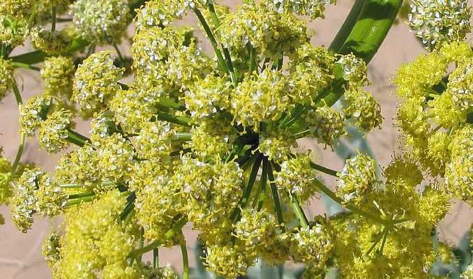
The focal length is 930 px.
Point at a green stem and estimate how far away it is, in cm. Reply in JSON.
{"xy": [223, 47], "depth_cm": 28.7}
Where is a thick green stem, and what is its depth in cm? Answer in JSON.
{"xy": [349, 206], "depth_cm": 29.5}
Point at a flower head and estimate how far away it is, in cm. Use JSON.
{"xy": [96, 81], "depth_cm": 30.5}
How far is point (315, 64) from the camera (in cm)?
28.9
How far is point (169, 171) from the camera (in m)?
0.285
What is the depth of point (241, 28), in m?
0.280
